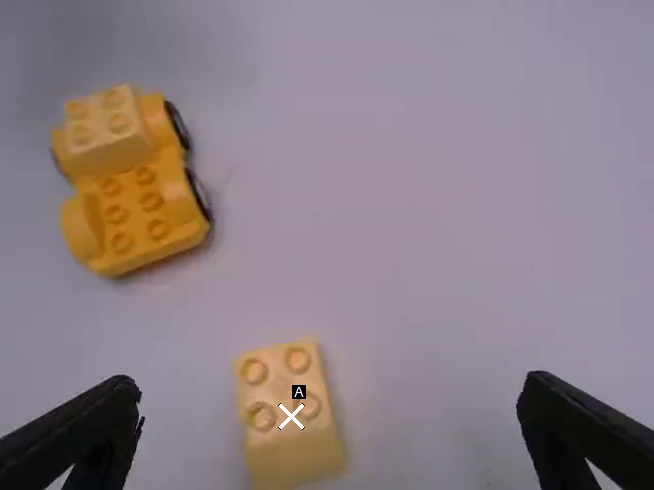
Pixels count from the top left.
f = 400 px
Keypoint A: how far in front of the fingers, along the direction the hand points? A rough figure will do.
0.03m
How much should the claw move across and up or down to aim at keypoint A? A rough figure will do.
left by 0.01m and down by 0.04m
